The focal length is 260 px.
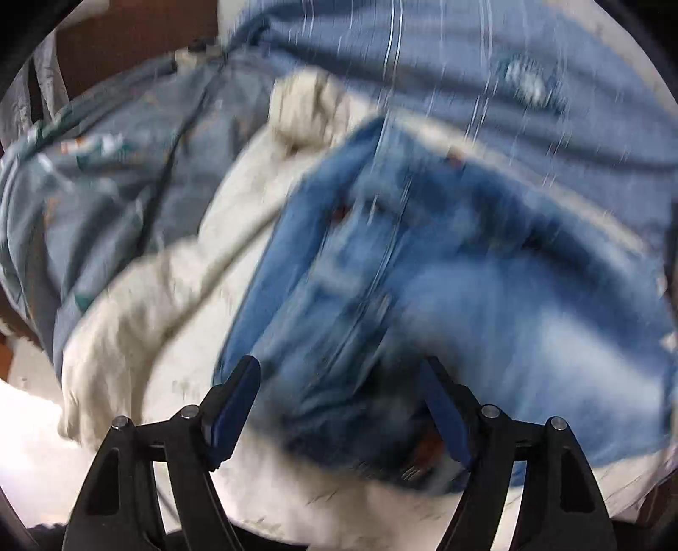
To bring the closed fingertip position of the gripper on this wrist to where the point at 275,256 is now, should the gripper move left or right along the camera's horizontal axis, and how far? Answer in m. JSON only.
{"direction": "left", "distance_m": 0.041}

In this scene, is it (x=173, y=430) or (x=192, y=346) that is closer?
(x=173, y=430)

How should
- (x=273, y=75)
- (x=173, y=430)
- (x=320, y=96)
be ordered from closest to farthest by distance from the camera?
(x=173, y=430) → (x=320, y=96) → (x=273, y=75)

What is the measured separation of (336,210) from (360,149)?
108 millimetres

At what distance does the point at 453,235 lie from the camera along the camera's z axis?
0.200 metres

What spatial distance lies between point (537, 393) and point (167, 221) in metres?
0.329

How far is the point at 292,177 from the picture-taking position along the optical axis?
0.839ft

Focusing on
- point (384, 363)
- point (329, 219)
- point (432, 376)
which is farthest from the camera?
point (329, 219)

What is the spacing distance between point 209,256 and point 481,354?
21.3 centimetres

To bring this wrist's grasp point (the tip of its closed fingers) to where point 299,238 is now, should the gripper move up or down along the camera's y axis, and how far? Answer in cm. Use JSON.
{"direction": "up", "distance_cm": 7.1}

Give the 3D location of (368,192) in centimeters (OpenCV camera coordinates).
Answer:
(2.8, -9.0, 22.5)

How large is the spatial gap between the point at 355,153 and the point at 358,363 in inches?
8.69

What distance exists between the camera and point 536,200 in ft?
0.608

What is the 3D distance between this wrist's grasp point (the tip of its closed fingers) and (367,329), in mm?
29

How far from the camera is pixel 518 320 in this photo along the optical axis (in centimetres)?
16.3

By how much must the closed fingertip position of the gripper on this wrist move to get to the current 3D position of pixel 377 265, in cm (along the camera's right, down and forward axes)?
(2.7, -5.2, 4.8)

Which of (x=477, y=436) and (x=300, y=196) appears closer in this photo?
(x=477, y=436)

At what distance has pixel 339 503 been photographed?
0.381ft

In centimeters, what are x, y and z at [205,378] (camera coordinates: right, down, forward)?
(-8.9, 5.8, 15.1)

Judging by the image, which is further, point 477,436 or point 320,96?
point 320,96

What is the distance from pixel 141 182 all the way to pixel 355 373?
0.234 meters

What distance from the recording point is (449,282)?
0.556ft

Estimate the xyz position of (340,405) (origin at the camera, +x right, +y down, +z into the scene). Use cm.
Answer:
(0.1, 6.2, 13.2)

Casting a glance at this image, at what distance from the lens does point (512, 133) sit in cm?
28.0

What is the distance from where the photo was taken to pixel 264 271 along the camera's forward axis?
0.545 ft

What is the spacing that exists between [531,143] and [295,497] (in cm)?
51.2

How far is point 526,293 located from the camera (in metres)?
0.183
